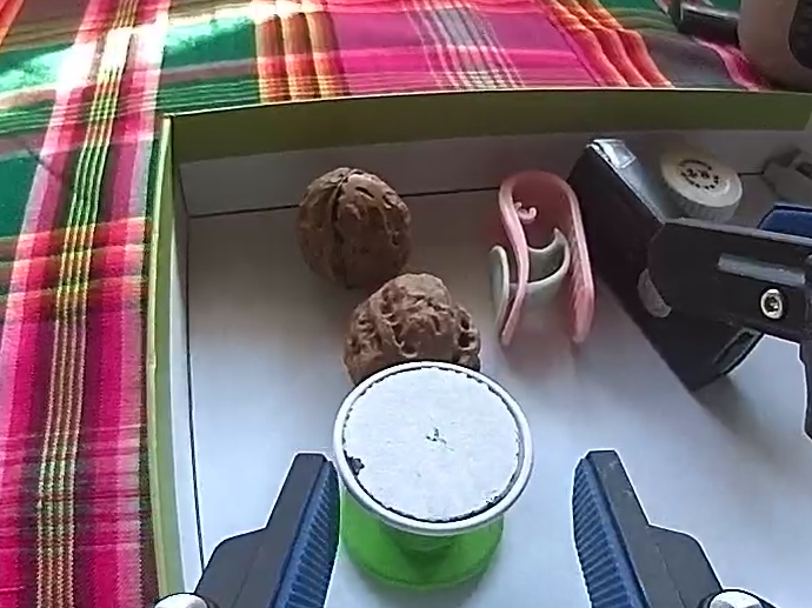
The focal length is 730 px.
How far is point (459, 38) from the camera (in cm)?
27.2
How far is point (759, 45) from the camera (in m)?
0.276
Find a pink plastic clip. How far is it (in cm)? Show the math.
Pixel: (541, 218)
Endpoints: (494, 257), (587, 256)
Span in the image = sqrt((587 - 494)^2 + (257 - 256)^2) = 93 px
Physical span ≈ 2.3 cm
Depth = focal length * physical span / span in the image = 730 * 2.3 / 93 = 18.1 cm
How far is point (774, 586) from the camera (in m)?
0.141
